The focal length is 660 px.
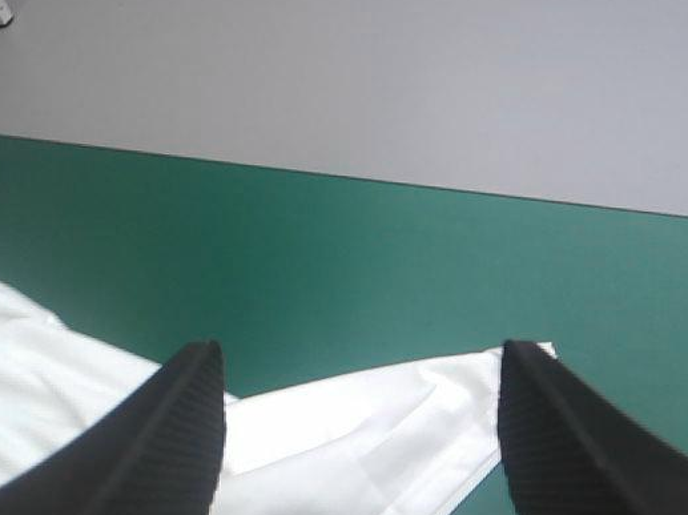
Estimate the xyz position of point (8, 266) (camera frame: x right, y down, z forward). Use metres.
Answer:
(-0.290, 0.007, 0.577)

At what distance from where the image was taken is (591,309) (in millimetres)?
500

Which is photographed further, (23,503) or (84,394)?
(84,394)

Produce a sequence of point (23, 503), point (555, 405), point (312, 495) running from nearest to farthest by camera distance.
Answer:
point (23, 503)
point (555, 405)
point (312, 495)

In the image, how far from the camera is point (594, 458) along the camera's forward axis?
82mm

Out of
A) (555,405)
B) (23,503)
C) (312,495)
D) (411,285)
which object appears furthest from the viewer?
(411,285)

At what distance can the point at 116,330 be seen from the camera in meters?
0.526

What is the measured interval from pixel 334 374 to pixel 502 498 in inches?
5.47

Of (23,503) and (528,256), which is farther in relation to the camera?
(528,256)

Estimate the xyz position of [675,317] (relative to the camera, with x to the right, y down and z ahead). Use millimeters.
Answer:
(244, 44, 491)

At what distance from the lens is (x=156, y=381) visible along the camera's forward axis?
102mm

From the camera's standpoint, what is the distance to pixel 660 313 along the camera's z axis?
494 millimetres

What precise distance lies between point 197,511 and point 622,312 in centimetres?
45.2

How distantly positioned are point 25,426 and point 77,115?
1641 millimetres

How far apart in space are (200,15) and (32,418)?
75.12 inches

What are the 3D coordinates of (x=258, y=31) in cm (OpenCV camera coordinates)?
(-26.5, -70.3, 200.9)

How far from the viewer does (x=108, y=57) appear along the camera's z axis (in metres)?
2.054

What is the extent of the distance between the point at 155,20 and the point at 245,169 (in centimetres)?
175.6

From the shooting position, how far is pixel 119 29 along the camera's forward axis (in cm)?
214.6

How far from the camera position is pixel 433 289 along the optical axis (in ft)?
1.717

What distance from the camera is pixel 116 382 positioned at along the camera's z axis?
479mm

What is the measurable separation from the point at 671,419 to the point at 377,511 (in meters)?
0.204

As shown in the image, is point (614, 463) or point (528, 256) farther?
point (528, 256)
